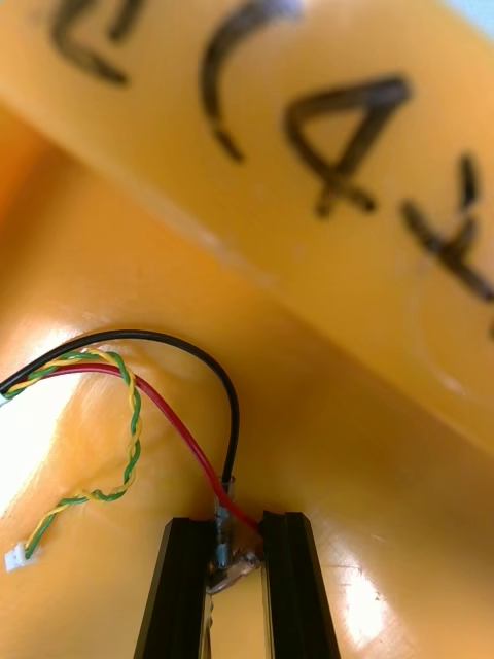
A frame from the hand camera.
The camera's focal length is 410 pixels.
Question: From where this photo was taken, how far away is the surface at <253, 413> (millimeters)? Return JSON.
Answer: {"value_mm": 93}

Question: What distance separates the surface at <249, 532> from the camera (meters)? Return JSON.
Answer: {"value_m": 0.098}

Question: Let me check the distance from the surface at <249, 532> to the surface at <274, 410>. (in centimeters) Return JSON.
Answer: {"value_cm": 3.2}

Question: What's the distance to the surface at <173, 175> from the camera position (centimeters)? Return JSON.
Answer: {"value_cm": 8.3}

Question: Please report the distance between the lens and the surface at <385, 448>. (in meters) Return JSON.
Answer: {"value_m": 0.094}

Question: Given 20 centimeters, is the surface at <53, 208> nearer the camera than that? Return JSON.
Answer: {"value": true}

